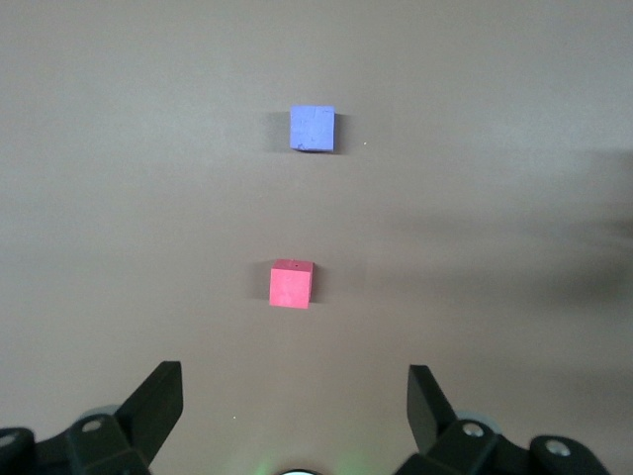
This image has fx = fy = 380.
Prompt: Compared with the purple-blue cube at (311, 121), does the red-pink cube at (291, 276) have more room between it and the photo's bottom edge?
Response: no

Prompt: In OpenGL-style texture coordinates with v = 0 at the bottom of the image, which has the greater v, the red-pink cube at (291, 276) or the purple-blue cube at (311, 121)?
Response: the purple-blue cube

